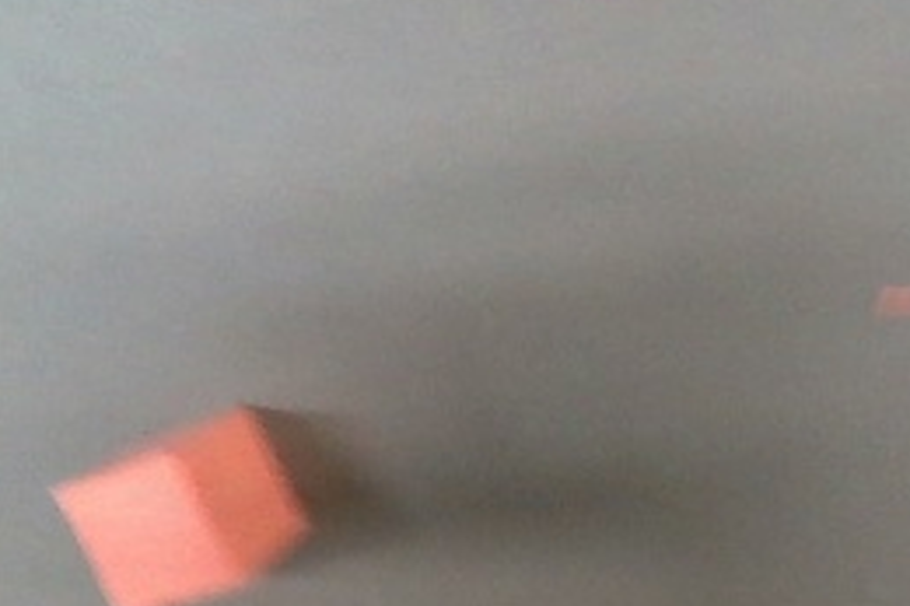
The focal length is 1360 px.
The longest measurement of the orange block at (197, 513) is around 3.6 inches.
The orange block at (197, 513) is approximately 2.4 inches in width.
